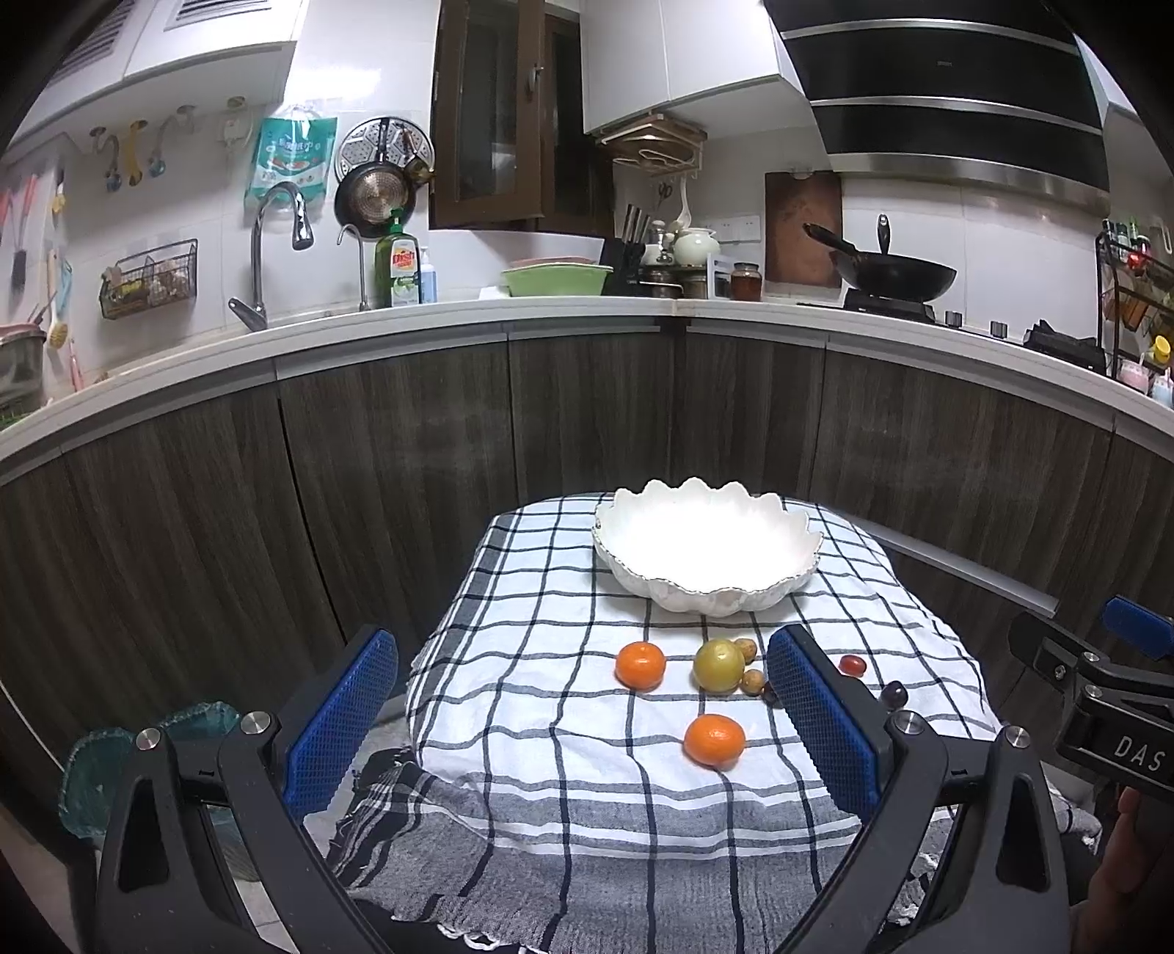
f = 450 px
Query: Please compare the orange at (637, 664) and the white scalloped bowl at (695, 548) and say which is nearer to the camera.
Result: orange
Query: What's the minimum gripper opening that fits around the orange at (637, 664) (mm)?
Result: 44
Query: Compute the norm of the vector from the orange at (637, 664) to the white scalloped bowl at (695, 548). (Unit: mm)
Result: 265
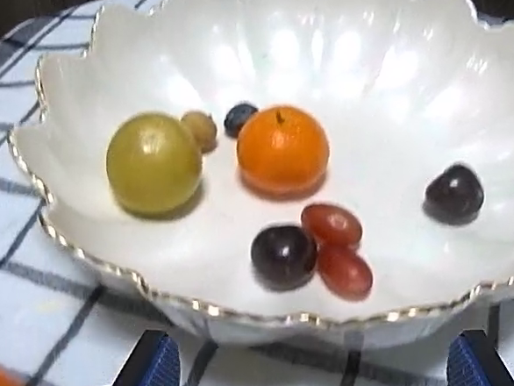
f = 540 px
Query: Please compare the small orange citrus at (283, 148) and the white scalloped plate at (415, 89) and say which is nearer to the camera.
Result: small orange citrus
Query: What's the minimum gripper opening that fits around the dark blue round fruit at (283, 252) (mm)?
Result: 27
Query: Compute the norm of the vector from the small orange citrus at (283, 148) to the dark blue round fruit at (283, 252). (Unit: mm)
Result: 56
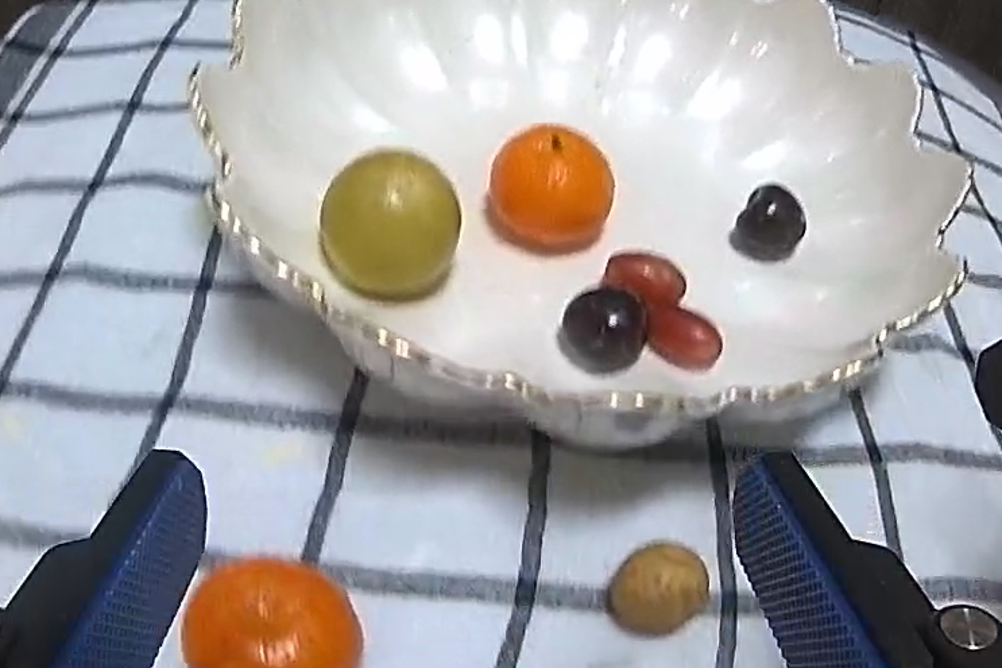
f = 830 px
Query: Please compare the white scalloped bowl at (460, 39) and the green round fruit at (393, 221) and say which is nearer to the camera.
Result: green round fruit
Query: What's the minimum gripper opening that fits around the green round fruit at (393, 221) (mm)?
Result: 46
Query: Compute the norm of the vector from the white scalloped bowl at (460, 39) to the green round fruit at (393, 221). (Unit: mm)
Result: 147
